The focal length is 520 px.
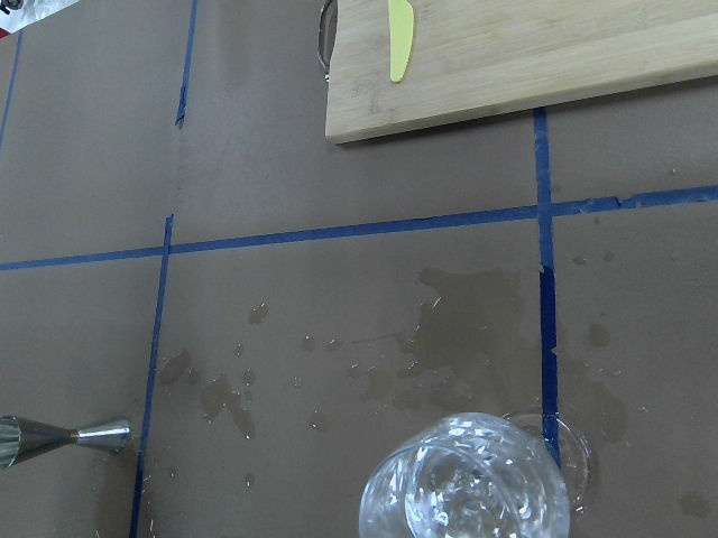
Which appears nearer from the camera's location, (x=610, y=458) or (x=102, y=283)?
(x=610, y=458)

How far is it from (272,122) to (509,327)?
1.045ft

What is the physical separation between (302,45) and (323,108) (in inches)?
3.26

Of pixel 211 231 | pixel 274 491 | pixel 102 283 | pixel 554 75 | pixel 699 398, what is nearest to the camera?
pixel 699 398

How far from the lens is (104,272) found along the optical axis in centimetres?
61.8

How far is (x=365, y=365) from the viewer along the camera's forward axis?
0.43m

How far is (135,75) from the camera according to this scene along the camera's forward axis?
665 millimetres

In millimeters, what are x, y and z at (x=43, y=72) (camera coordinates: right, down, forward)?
(-478, -295, 779)

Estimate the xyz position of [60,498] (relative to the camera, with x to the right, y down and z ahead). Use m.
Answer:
(-0.337, 0.259, 0.579)

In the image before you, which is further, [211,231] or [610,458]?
[211,231]

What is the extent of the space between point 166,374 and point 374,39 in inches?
15.32

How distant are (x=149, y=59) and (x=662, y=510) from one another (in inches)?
27.56

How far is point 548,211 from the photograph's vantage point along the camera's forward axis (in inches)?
15.13

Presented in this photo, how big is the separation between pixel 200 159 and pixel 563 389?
437 millimetres

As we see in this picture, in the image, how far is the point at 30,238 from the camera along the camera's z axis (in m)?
0.71

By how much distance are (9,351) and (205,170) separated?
38.4 centimetres

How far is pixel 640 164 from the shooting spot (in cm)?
36.0

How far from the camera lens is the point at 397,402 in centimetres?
41.2

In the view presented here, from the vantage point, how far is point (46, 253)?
2.242 feet

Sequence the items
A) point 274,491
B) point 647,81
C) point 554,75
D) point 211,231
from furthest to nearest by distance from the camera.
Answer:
point 211,231 → point 274,491 → point 554,75 → point 647,81

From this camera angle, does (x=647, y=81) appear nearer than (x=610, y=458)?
No

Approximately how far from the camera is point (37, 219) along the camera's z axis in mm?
709

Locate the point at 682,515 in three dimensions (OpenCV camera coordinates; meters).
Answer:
(0.195, 0.150, 0.311)
